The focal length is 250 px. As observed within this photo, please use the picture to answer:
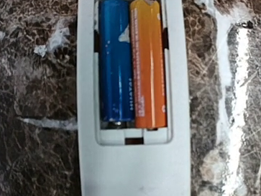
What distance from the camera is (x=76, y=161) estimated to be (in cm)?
9.6

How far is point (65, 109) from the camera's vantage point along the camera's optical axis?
0.323 ft

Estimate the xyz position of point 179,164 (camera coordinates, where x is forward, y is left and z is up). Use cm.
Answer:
(7.3, -1.5, -2.1)

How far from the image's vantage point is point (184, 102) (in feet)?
0.248

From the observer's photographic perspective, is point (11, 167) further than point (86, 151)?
Yes

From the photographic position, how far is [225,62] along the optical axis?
0.311ft

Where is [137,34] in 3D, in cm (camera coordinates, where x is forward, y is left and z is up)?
(7.8, -0.2, 2.1)

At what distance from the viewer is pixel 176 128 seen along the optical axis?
0.075m

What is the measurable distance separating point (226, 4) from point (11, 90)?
0.332 ft

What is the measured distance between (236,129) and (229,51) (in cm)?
3.2

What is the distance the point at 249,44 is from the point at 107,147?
0.235 feet

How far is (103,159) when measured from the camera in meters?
0.074

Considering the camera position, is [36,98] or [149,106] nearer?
[149,106]

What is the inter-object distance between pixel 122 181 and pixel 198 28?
0.067 metres

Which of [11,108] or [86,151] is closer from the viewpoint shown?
[86,151]

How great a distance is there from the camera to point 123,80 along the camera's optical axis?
7.7 centimetres

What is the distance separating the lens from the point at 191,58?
96 millimetres
